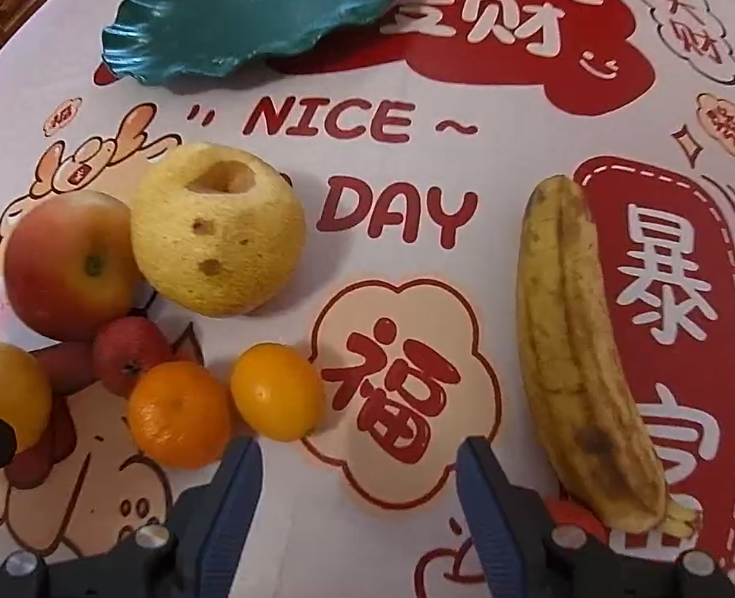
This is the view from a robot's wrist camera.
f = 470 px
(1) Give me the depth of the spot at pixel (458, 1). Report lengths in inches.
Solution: Around 10.9 inches.
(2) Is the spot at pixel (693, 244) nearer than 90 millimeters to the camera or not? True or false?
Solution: False.
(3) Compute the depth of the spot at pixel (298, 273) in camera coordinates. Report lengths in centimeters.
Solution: Around 19.8 centimeters.
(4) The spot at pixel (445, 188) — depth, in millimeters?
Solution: Around 209 millimeters.
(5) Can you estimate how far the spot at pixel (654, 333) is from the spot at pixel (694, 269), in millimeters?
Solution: Around 44 millimeters.
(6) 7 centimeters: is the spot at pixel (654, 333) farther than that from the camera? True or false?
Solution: True.
